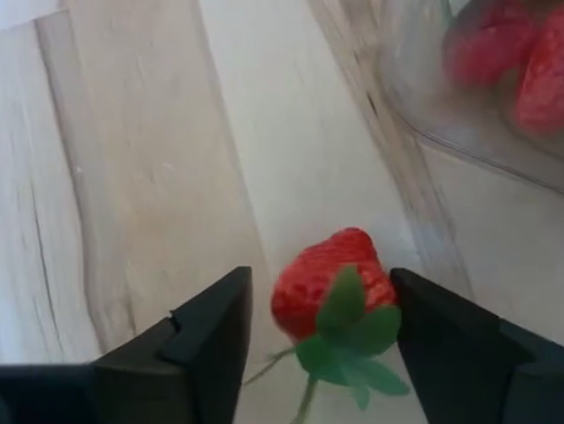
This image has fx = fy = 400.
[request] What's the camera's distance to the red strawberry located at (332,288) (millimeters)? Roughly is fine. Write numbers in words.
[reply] ninety millimetres
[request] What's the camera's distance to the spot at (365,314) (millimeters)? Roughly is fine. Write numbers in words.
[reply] eighty-nine millimetres
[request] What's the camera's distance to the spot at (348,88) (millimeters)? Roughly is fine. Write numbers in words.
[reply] one hundred twenty-five millimetres
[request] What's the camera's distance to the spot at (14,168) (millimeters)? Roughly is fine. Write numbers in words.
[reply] one hundred thirty-two millimetres
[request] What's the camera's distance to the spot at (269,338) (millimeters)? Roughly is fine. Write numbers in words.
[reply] one hundred seventeen millimetres
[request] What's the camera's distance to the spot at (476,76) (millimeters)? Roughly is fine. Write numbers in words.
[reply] one hundred six millimetres
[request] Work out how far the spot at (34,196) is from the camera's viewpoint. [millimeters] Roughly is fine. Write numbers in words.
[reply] one hundred thirty millimetres
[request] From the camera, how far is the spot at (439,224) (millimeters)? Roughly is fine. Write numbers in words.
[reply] one hundred seventeen millimetres
